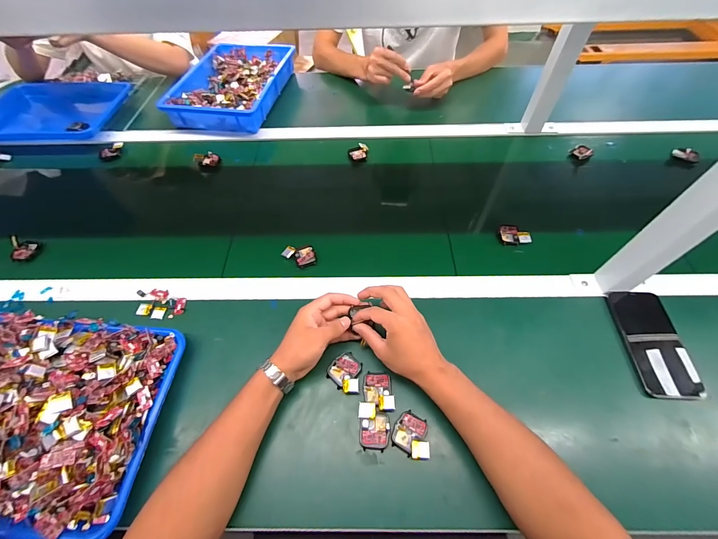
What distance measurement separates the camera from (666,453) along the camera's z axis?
39.1 centimetres

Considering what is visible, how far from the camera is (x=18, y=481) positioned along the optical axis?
13.46 inches

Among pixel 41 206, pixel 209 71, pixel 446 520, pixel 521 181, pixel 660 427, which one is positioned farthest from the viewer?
pixel 41 206

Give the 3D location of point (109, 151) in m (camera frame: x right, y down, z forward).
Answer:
(-0.565, -0.266, 0.716)

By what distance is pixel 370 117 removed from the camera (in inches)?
35.09

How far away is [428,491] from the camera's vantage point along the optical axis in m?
0.381

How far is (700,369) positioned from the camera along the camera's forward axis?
42.2cm

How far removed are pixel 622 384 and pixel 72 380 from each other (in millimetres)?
726

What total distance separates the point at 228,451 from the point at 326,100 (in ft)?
2.727

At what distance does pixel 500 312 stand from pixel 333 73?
79.0 cm

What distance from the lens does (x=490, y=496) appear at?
36.4cm

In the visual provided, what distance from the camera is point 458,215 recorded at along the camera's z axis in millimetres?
1250

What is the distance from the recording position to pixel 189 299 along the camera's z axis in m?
0.522

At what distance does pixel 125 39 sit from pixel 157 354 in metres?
0.793

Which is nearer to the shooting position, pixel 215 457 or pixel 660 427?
pixel 215 457

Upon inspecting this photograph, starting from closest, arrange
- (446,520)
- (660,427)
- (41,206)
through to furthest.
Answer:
1. (446,520)
2. (660,427)
3. (41,206)

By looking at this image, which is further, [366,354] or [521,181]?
[521,181]

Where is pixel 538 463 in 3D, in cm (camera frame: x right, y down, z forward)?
(18.9, 20.4, 33.2)

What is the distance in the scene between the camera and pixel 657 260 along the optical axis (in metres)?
0.424

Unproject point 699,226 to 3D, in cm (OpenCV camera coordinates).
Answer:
(39.7, -5.0, 36.8)

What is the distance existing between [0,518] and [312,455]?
1.159 ft

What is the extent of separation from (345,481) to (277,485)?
0.269 ft

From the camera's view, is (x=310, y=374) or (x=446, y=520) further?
(x=310, y=374)
